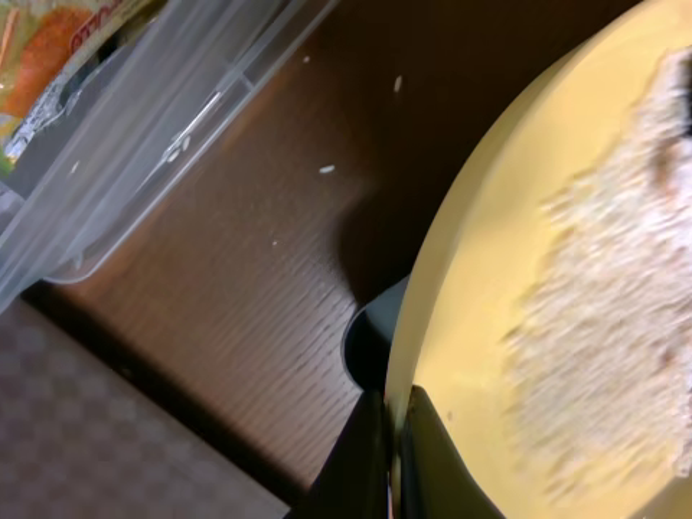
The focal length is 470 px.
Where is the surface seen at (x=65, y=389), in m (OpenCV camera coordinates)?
(-0.136, 0.064, 0.238)

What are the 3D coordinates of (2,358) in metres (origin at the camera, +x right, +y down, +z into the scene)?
(-0.161, 0.047, 0.233)

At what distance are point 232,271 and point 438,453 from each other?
0.553 feet

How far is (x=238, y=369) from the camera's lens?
23.6 centimetres

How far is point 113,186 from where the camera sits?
0.667 ft

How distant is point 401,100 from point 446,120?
0.021m

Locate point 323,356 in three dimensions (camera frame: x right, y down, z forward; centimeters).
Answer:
(-1.0, 4.8, 23.3)

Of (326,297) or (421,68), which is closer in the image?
(421,68)

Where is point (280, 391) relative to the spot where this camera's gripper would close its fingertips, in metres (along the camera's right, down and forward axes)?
(-0.040, 0.032, 0.145)

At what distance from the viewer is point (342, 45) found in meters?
0.188

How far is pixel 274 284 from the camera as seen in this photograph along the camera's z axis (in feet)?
0.727

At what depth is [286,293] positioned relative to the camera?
22.3 centimetres

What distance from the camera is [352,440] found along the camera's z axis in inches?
2.81

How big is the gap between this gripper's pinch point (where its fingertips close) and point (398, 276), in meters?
0.129

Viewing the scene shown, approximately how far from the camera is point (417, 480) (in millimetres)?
60

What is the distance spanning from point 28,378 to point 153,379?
2.29 inches

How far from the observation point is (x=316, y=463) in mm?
252

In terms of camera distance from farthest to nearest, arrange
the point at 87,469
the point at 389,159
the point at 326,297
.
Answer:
the point at 87,469, the point at 326,297, the point at 389,159

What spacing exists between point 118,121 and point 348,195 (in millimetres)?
95

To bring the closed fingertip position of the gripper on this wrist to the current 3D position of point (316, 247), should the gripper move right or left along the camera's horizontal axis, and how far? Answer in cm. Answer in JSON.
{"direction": "left", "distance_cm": 2.1}

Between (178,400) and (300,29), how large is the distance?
183 mm

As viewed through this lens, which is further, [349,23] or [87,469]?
[87,469]

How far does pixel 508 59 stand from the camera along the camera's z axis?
0.188 meters

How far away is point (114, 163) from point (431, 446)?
7.15 inches

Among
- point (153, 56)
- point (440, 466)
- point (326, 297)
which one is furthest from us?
point (326, 297)

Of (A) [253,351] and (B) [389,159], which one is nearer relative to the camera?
(B) [389,159]

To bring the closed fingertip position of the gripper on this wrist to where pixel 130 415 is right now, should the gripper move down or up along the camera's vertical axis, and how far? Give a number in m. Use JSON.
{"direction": "down", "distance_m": 0.044}
